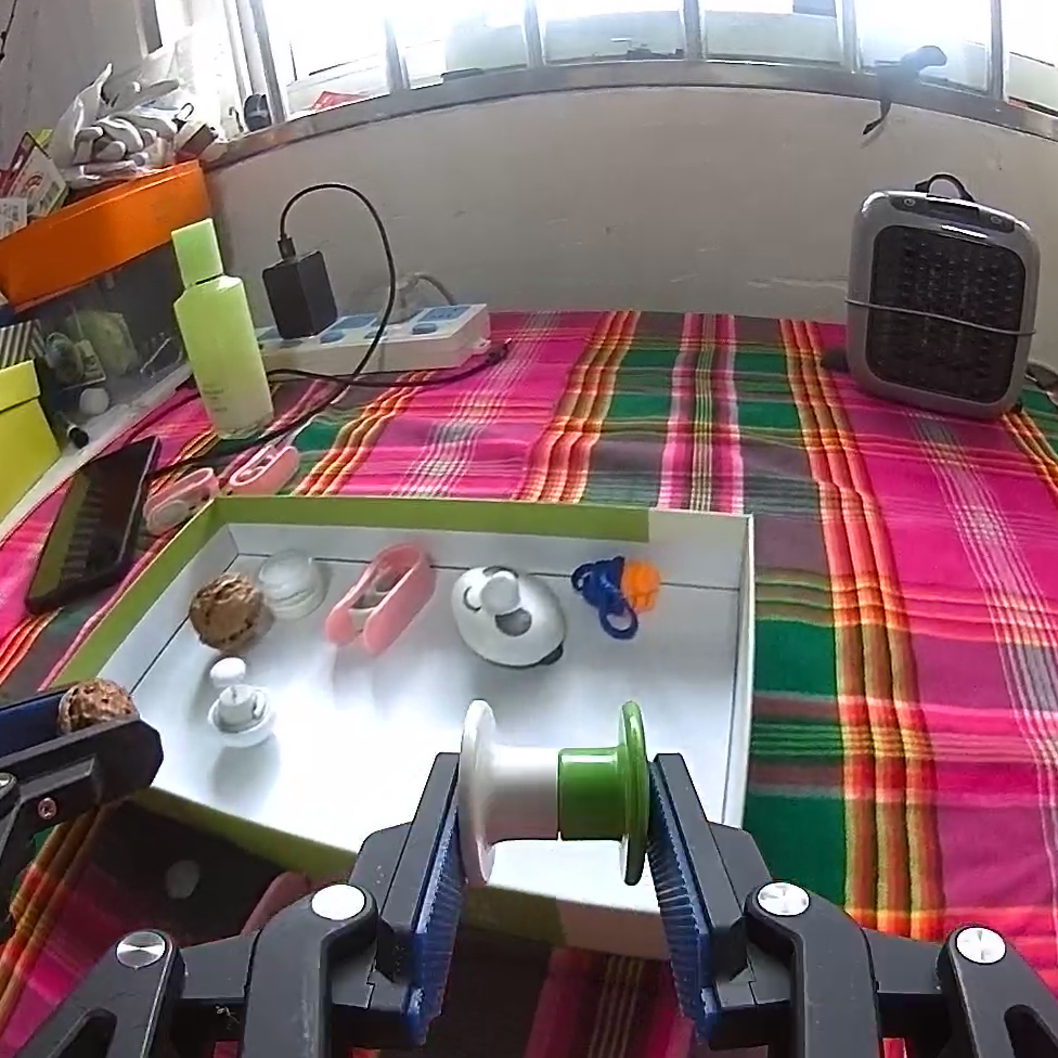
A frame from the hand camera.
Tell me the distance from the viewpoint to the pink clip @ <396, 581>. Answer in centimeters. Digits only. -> 25.9
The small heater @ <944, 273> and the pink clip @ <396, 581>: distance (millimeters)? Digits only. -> 335
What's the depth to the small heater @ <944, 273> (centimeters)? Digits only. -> 29.3
